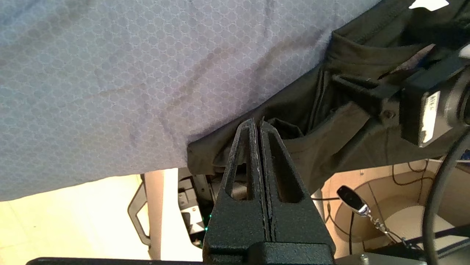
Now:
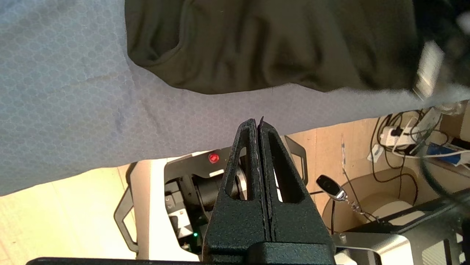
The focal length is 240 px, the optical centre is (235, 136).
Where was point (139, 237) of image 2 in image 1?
[152, 232]
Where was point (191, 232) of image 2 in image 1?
[203, 229]
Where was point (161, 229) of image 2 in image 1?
[173, 225]
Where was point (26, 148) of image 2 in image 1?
[38, 161]
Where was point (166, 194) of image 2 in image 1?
[180, 191]
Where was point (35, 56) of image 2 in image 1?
[45, 69]
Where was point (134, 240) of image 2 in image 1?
[147, 234]
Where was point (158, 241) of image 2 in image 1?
[170, 236]
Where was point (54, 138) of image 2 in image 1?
[66, 152]
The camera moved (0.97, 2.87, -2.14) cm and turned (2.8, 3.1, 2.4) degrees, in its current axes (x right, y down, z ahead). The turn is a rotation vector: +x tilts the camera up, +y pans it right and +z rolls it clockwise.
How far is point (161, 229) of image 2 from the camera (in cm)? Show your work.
In image 1: (173, 225)
Lens distortion: small
Corrected for the turn = (173, 225) rotated by (-2.8, -3.1, -2.4) degrees = (162, 243)
Parallax in y = 243 - 229 = 14 px
Pixels from centre = 243 - 136 = 107 px
Depth = (focal length * move down - pixels from centre * move ahead) / parallax = (240 * 2.87 - 107 * (-2.14)) / 14 = (688.8 - (-228.98)) / 14 = 917.78 / 14 = 65.6 cm
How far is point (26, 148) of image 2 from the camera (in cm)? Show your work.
In image 1: (38, 161)
Lens distortion: small
Corrected for the turn = (38, 161) rotated by (-2.8, -3.1, -2.4) degrees = (15, 183)
Parallax in y = 183 - 148 = 35 px
Pixels from centre = 183 - 136 = 47 px
Depth = (focal length * move down - pixels from centre * move ahead) / parallax = (240 * 2.87 - 47 * (-2.14)) / 35 = (688.8 - (-100.58)) / 35 = 789.38 / 35 = 22.6 cm
